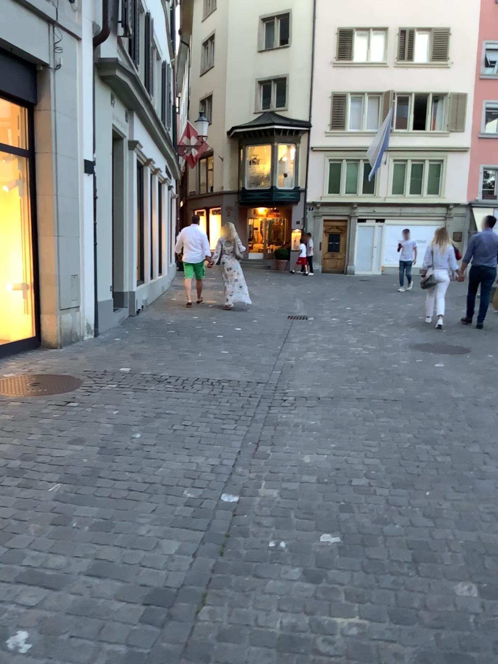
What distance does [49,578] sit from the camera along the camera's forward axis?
216 cm

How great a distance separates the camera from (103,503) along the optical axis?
2.76 meters

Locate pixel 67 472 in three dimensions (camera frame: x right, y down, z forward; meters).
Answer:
(-1.02, 0.83, 3.10)

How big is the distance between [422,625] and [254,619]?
592mm

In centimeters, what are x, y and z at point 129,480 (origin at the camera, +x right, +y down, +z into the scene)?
(-66, 86, 304)

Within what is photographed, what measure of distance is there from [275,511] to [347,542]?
441 millimetres

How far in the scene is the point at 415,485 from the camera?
3.02 metres

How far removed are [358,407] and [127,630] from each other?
2.87 meters

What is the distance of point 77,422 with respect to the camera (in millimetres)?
3914

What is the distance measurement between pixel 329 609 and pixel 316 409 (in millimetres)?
2389

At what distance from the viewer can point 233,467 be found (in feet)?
10.8

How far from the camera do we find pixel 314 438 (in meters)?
3.75

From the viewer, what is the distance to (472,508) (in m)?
2.75

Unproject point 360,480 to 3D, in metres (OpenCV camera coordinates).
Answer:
(0.64, 0.88, 3.10)

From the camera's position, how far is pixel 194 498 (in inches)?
113

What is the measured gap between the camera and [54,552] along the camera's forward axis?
7.64ft

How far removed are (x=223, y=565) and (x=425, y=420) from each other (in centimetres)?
235
